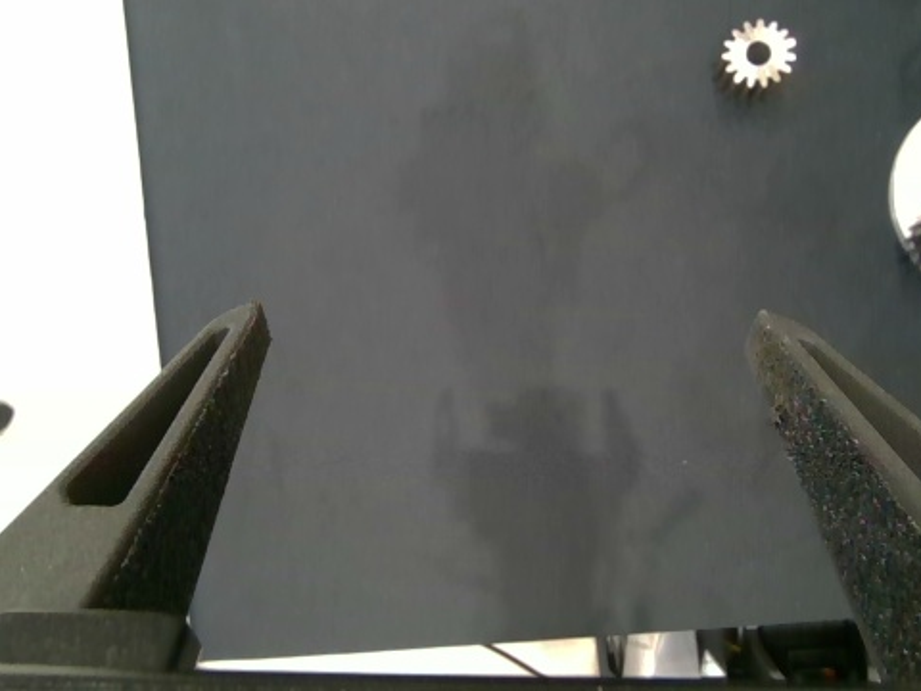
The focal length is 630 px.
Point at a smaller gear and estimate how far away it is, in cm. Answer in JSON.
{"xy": [756, 58], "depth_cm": 38.9}
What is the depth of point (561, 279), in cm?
41.8
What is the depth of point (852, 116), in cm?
39.5
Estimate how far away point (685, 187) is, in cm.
40.8
